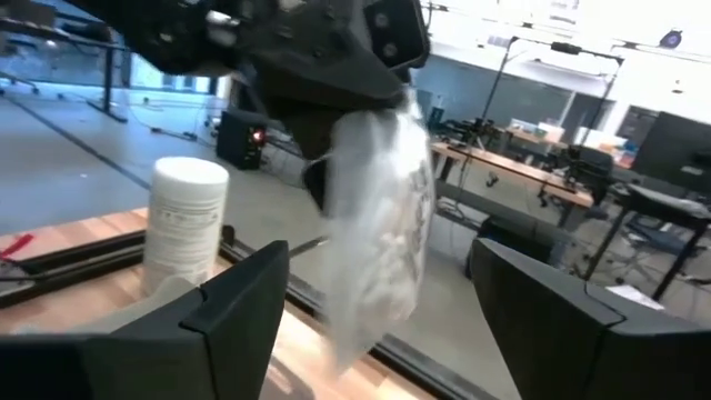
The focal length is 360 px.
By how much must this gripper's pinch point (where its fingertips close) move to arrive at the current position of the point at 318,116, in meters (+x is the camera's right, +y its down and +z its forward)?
(-0.027, -0.057, 0.059)

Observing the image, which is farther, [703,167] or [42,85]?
[42,85]

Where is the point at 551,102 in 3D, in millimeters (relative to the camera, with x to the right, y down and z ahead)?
(2181, -1056, 3948)

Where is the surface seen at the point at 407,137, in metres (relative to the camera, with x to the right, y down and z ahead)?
(0.021, -0.024, 0.140)

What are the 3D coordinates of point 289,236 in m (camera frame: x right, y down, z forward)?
(-0.509, 0.297, 2.902)

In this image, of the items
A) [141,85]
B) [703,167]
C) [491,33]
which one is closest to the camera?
[703,167]

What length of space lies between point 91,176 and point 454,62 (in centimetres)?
393.1

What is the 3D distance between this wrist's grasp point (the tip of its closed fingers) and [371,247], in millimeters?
26

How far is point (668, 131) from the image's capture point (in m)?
2.492

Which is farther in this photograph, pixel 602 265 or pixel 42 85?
pixel 42 85

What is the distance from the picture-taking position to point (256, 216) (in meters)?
3.066

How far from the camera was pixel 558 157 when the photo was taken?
296.4cm

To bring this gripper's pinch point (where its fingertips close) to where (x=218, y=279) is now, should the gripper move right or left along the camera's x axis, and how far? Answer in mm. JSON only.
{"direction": "left", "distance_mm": 40}

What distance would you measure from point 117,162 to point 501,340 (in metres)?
3.963

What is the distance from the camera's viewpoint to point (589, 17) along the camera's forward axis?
388.8 centimetres

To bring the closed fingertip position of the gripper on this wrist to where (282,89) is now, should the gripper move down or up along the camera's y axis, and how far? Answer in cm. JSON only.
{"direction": "up", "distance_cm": 6.8}

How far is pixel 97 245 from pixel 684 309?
3879 millimetres

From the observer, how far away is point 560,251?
278.3 centimetres

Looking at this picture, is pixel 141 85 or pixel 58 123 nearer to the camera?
pixel 58 123

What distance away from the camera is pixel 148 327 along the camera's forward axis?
0.060 metres

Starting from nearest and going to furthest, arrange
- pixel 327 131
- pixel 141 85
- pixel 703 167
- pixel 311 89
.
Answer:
pixel 311 89, pixel 327 131, pixel 703 167, pixel 141 85

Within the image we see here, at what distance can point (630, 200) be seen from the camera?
8.781 ft

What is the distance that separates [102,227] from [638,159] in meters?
3.184

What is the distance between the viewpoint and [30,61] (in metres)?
4.198

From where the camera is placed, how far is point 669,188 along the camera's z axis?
263.8 cm

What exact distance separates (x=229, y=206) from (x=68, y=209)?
1.103 meters

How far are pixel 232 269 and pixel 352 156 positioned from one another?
7.1 centimetres
